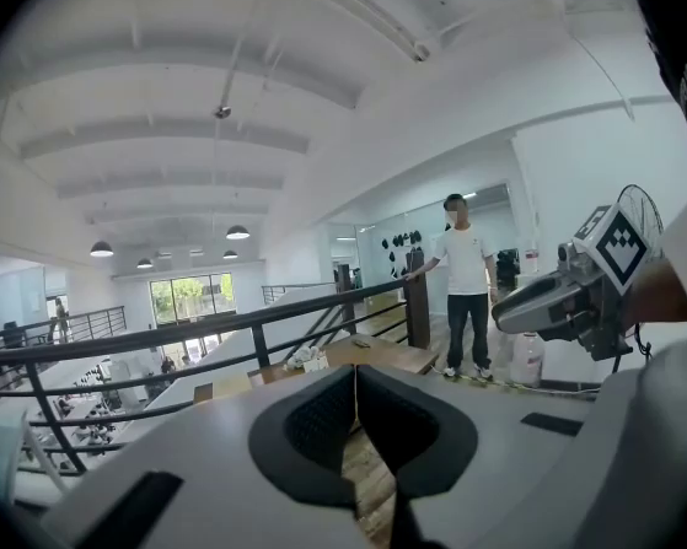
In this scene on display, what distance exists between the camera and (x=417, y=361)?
74.2cm

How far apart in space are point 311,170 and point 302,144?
611mm

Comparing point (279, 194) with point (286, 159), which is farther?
point (279, 194)

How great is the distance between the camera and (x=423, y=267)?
1828 mm

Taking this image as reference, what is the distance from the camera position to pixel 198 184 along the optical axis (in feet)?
10.89

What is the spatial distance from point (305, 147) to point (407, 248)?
3096mm

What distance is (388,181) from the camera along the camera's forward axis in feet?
6.98

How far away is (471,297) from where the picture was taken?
146.1 cm

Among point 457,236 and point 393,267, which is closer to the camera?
point 457,236

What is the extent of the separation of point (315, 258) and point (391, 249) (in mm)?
1867

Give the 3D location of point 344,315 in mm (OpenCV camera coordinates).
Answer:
(18, 681, 3066)

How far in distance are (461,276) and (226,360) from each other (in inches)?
72.37

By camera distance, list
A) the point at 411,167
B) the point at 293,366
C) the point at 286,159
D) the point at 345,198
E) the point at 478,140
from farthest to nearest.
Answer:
the point at 286,159
the point at 345,198
the point at 411,167
the point at 478,140
the point at 293,366

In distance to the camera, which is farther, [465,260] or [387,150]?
[387,150]

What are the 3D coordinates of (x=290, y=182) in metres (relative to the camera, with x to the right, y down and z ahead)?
(-1.269, -2.193, 4.096)

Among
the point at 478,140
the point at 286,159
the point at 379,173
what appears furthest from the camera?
the point at 286,159

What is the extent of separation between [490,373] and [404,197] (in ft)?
11.70

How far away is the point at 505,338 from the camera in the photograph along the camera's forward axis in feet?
6.35

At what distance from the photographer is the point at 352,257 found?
5.01 m

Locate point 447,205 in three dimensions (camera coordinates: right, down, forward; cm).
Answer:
(95.1, -63.5, 150.1)

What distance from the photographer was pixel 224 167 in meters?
3.35

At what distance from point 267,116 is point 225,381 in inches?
139.77

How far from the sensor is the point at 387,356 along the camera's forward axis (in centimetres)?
84.5
